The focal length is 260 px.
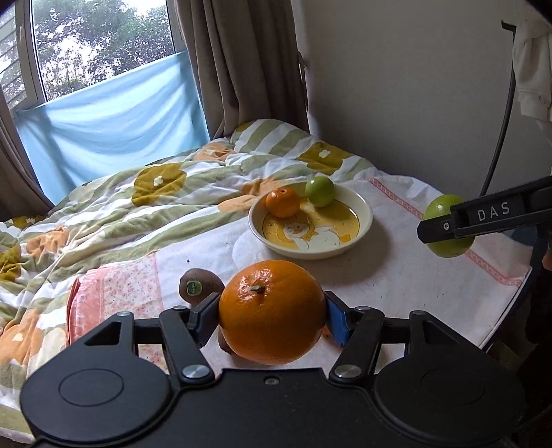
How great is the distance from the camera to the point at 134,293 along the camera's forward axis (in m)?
0.36

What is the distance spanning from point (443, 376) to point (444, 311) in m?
0.29

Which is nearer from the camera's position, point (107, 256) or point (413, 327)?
point (413, 327)

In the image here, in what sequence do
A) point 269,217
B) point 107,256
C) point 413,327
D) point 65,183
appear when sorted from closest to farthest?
1. point 413,327
2. point 269,217
3. point 107,256
4. point 65,183

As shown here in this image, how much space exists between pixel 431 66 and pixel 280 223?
821mm

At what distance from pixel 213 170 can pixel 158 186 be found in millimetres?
242

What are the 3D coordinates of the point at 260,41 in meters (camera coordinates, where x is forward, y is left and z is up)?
(1.113, 0.064, 1.092)

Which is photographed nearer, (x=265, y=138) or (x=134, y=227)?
(x=134, y=227)

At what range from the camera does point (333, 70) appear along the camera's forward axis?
42.39 inches

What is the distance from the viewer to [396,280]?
1.061ft

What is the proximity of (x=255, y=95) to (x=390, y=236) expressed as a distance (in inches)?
45.40

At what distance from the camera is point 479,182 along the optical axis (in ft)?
2.17

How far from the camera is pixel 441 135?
2.426 ft

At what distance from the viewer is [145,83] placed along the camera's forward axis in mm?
1154

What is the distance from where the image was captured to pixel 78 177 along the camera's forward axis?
1231 millimetres

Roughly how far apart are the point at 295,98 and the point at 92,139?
124.8 cm

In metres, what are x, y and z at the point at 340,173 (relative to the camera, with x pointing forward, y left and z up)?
(0.881, -0.246, 0.235)

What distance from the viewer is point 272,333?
0.370 ft

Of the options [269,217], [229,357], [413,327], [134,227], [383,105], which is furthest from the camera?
[383,105]

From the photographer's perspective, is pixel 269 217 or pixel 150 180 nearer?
pixel 269 217

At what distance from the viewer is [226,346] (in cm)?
25.7

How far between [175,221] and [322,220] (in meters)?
0.53

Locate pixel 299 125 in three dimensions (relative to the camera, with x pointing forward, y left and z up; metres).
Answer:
(1.488, -0.170, 0.707)
